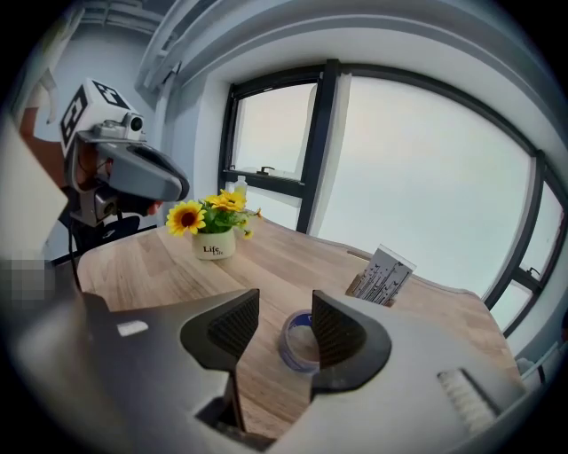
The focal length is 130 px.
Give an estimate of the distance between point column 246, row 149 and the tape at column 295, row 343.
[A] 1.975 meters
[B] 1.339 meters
B
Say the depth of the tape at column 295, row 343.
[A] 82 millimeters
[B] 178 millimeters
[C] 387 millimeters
B
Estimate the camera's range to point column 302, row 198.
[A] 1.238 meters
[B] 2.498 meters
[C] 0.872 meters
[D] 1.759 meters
C
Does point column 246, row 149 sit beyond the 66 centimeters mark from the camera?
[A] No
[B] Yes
B
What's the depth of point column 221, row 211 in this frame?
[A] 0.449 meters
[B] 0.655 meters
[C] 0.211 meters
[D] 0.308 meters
D
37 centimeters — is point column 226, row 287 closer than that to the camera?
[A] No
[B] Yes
B
